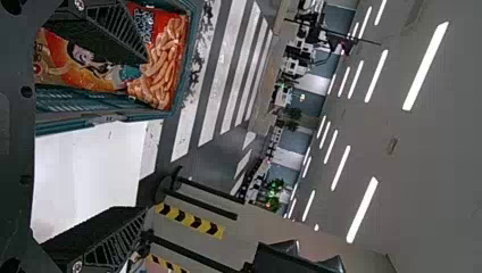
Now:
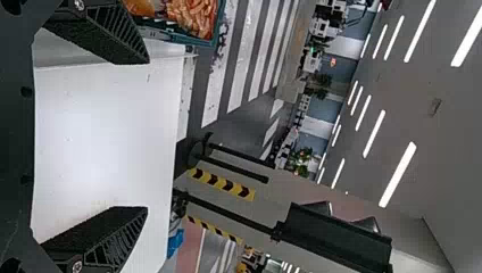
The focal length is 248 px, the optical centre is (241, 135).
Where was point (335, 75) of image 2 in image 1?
[305, 109]
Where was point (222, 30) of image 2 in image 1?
[195, 68]
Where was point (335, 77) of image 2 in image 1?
[305, 111]
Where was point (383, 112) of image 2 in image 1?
[349, 147]
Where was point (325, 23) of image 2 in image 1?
[295, 62]
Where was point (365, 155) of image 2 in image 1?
[333, 188]
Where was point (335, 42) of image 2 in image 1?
[305, 79]
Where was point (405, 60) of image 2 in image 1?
[365, 100]
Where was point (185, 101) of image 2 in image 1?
[155, 136]
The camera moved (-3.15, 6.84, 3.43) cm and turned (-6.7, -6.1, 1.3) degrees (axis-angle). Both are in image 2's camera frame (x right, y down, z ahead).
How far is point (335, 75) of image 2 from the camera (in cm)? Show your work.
Same point in image 1: (305, 109)
Lens distortion: small
Without the rotation = (305, 109) rotated by (6.7, 6.1, -1.3) degrees = (335, 76)
Disparity in y = 76 - 75 = 1 px, too small to triangulate
Depth: about 1443.0 cm
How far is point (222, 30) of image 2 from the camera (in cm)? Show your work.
Same point in image 1: (195, 68)
Lens distortion: small
Without the rotation = (195, 68) rotated by (6.7, 6.1, -1.3) degrees = (219, 38)
Disparity in y = 38 - 30 = 8 px, too small to triangulate
Depth: about 250.5 cm
